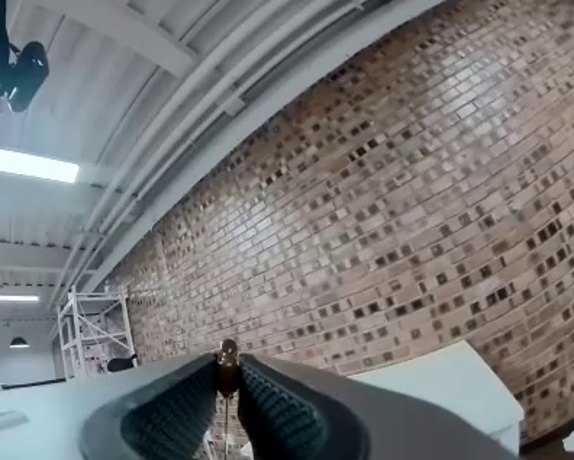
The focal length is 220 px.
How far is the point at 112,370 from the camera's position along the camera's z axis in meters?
1.29

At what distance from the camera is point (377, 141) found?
1140mm

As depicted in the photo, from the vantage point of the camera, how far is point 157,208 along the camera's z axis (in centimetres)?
194.7

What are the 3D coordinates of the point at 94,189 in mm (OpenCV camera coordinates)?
(-2069, -508, 1815)

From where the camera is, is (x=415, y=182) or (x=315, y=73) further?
(x=315, y=73)

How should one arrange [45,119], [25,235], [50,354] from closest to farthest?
[45,119] < [25,235] < [50,354]

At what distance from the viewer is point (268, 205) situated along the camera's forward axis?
136.9 cm

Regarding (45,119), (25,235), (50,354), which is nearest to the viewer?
(45,119)

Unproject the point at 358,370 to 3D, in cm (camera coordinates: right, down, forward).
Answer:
(38.6, 67.7, 97.9)

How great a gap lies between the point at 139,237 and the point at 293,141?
1.88m

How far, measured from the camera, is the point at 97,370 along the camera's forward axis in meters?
1.39

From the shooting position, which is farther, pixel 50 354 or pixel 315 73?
pixel 50 354

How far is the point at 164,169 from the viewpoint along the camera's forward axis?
1.59m

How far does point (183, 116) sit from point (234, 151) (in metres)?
0.46

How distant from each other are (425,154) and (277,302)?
1.09 m

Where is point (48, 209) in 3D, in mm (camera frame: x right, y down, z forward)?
(-2260, -265, 1338)

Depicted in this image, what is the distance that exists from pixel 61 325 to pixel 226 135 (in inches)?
120.00

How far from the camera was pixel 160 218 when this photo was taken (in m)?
1.89

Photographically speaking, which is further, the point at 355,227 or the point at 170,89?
the point at 170,89

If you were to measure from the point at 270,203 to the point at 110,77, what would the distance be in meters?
1.52

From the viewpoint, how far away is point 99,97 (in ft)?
3.84

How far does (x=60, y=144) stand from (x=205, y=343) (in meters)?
2.15

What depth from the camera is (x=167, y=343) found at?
1.59 m
